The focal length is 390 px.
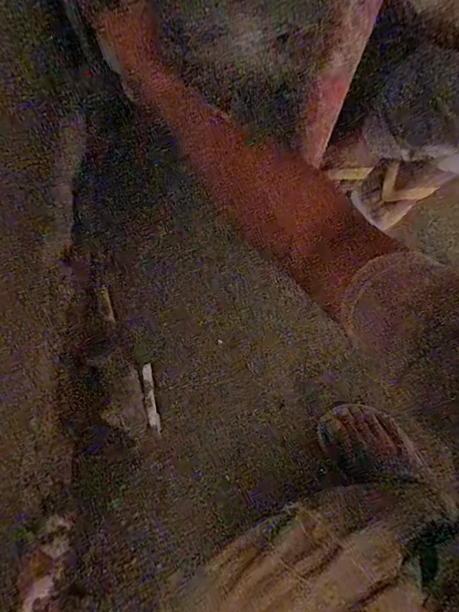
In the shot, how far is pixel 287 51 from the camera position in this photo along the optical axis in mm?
350

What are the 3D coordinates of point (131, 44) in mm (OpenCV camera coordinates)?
(-103, -274, 410)

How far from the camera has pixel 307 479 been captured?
22.78 inches

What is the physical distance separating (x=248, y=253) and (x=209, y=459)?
31.3 centimetres

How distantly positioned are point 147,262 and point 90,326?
12.1 cm

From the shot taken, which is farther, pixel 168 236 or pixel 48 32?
pixel 168 236

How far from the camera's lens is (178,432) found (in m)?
0.588

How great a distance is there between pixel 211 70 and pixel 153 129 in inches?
4.06

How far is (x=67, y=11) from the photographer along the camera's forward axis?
386 millimetres

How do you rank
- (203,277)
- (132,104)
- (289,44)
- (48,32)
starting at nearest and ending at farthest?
(289,44), (48,32), (132,104), (203,277)

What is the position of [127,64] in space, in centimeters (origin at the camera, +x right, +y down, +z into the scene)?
(-11.1, -26.2, 42.3)

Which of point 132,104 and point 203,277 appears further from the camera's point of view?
point 203,277

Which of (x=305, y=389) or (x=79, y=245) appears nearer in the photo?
(x=79, y=245)

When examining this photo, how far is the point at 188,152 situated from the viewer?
1.590 feet

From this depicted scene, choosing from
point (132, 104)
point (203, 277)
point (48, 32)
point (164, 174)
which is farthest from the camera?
point (203, 277)

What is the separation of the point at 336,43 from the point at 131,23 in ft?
0.711

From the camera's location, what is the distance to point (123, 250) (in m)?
0.545

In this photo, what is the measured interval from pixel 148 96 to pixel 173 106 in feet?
0.095

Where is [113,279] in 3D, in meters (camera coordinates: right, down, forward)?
(-0.164, -0.037, 0.553)

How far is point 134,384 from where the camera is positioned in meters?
0.579

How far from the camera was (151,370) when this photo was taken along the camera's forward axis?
0.586m

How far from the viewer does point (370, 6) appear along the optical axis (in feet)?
0.889

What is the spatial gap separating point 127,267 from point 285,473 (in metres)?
0.382
